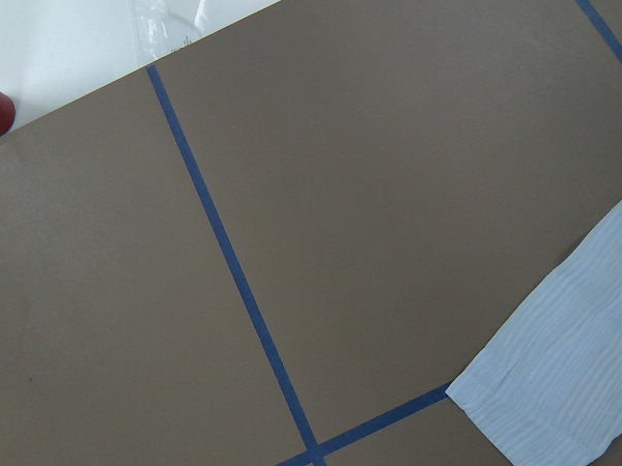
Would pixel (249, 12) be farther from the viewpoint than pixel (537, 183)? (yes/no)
yes
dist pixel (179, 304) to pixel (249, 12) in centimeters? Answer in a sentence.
A straight line from pixel (179, 304) to pixel (249, 12) would be 37.2 cm long.
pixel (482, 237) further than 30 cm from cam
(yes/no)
yes
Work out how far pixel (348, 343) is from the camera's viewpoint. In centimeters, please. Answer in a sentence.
Pixel (348, 343) appears at a camera distance of 40.9 cm.
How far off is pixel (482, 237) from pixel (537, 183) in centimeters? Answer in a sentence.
A string stretched from pixel (537, 183) to pixel (482, 237) would measure 6.8 cm.
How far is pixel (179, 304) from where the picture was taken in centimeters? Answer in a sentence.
Pixel (179, 304) lies at roughly 43.2 cm from the camera.
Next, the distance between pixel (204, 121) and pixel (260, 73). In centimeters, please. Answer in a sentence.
The actual distance between pixel (204, 121) and pixel (260, 73) is close to 7.2 cm.
